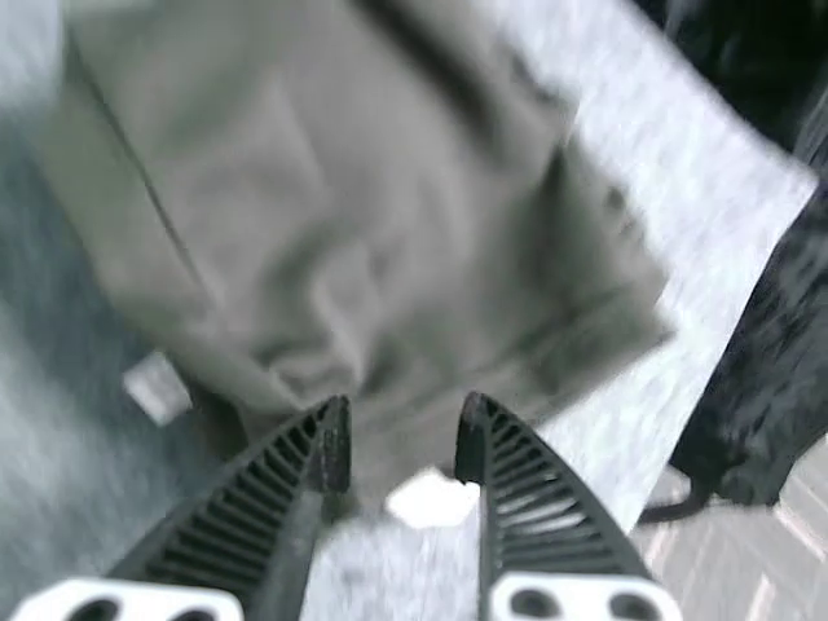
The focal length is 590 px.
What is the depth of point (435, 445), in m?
0.192
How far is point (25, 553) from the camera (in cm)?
15.8
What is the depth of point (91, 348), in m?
0.177
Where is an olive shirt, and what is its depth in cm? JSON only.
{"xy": [351, 194], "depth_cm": 19.8}
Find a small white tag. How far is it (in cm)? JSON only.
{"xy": [155, 386], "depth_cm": 18.0}
